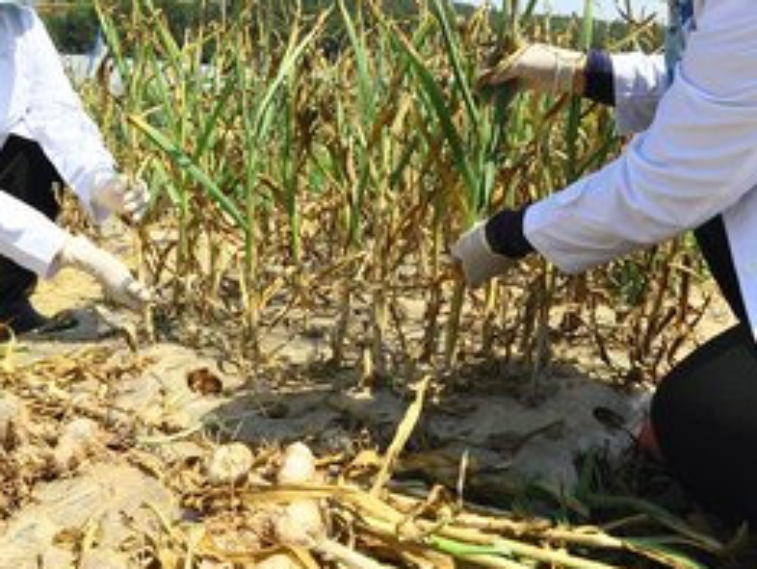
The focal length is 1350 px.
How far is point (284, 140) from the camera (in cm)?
191.8
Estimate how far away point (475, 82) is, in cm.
177.7
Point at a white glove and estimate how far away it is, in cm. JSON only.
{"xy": [541, 70], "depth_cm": 174.2}
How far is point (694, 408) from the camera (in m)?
1.50
